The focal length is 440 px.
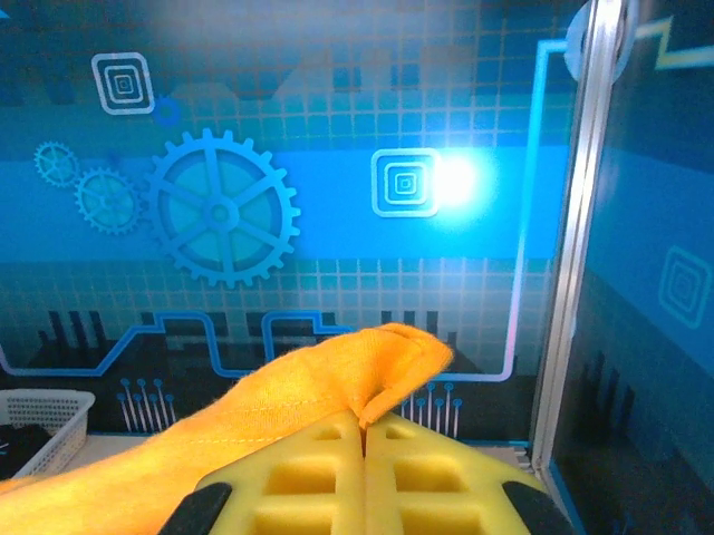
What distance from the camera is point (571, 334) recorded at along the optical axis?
75.7 centimetres

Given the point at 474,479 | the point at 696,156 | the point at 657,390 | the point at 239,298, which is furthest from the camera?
the point at 239,298

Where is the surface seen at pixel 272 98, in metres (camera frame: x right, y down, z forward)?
(-0.136, -0.276, 0.691)

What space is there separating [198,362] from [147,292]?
17.4 cm

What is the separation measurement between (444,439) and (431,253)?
703mm

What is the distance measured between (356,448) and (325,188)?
0.69 metres

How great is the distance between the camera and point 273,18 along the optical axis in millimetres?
647

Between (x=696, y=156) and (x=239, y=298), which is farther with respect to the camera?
(x=239, y=298)

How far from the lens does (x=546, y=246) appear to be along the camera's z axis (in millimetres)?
743

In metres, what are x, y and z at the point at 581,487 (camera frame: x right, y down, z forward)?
(0.378, 0.366, 0.733)

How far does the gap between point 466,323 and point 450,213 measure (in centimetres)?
21.5

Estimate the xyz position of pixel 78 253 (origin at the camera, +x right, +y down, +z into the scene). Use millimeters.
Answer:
(-529, -35, 818)

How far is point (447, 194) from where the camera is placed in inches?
28.60

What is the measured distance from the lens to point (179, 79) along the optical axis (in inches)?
27.14

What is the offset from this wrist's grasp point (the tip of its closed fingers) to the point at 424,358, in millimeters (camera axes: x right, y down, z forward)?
(15, -13, 14)

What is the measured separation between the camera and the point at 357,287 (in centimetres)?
80.3

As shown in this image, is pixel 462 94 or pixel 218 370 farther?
pixel 218 370

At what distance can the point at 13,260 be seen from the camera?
829mm

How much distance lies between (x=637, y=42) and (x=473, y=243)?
0.35 m

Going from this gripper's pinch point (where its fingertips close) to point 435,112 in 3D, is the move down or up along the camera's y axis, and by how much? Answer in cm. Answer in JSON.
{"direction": "up", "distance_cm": 28.4}

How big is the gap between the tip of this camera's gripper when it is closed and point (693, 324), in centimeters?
51.2

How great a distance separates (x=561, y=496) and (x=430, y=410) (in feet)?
0.91

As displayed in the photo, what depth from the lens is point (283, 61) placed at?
2.196 ft

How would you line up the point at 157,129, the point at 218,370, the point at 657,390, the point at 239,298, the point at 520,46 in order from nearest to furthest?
the point at 657,390 < the point at 520,46 < the point at 157,129 < the point at 239,298 < the point at 218,370

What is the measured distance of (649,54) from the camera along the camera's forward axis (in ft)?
1.73

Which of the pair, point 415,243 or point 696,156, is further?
point 415,243

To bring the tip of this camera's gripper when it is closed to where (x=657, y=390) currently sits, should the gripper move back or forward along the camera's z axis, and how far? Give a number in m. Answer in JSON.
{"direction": "forward", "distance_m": 0.431}
